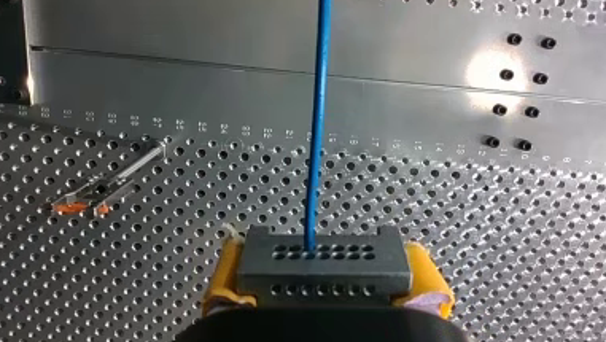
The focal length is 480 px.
Give an estimate of the distance between the spot at pixel (586,263) and the spot at pixel (45,258). (Unit: inches)

21.2 inches.

How distant is the spot at pixel (2,330) from the spot at pixel (433,64)? (Unit: inches)

19.9 inches.

I'd like the distance from the camera to the spot at pixel (433,64). (Unit: inches)

16.6 inches.

